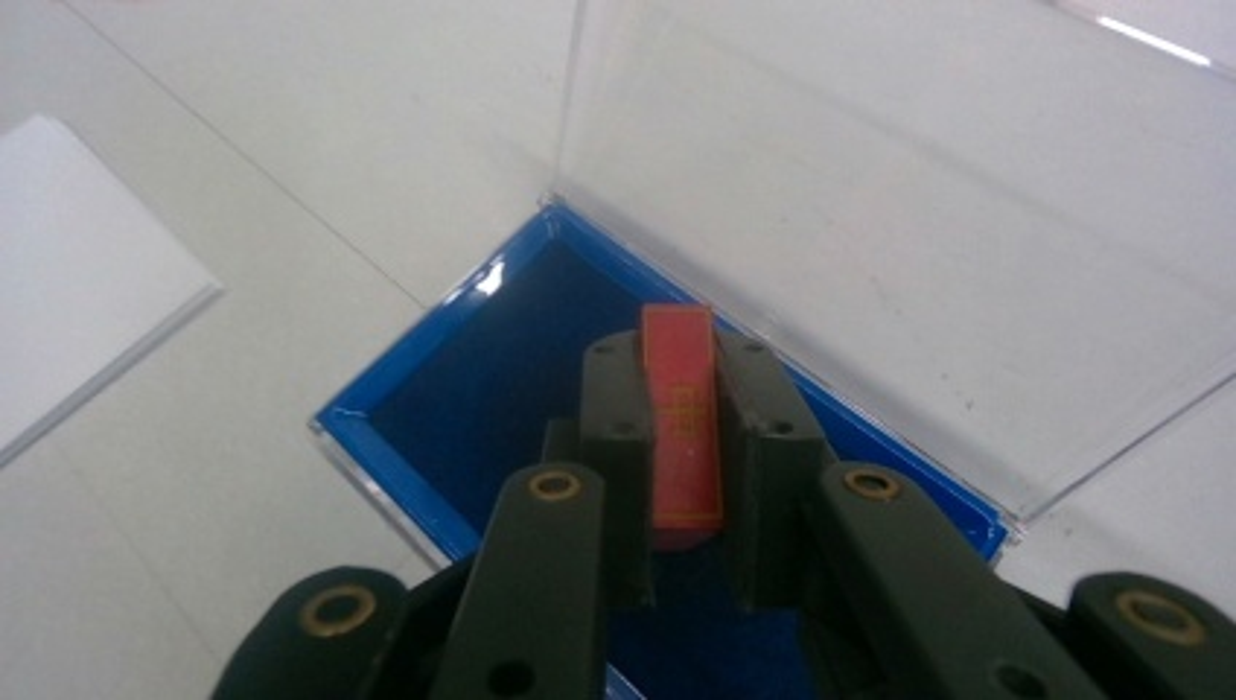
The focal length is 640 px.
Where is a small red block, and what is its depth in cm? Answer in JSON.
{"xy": [686, 424], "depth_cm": 9.3}
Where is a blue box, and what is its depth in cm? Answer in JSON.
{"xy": [482, 351], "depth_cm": 15.4}
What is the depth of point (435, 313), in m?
0.156
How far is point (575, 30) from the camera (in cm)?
22.6
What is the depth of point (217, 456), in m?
0.163
